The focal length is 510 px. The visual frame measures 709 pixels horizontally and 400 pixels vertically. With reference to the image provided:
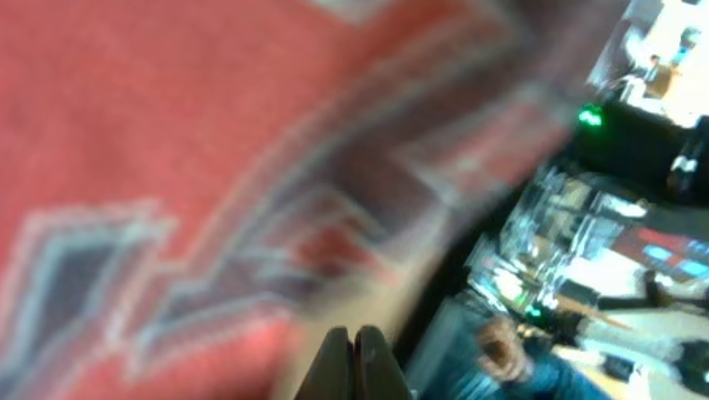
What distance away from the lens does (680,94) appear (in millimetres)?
3002

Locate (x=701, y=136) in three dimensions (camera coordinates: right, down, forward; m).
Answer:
(0.221, -0.040, 0.316)

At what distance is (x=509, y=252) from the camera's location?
350 millimetres

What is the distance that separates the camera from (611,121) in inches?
13.12

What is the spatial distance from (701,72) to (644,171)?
3199 millimetres

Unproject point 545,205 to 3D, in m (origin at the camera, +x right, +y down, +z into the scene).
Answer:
(0.135, 0.004, 0.356)

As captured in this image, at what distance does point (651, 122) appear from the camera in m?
0.326

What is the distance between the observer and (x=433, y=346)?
32.8 centimetres

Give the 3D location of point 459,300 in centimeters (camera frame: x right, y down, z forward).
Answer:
(6.8, 6.4, 32.9)

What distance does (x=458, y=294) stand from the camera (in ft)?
1.050

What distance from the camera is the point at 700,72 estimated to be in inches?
112.53

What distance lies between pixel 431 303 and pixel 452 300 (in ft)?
0.054

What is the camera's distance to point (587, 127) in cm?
33.7

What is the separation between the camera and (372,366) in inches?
3.02
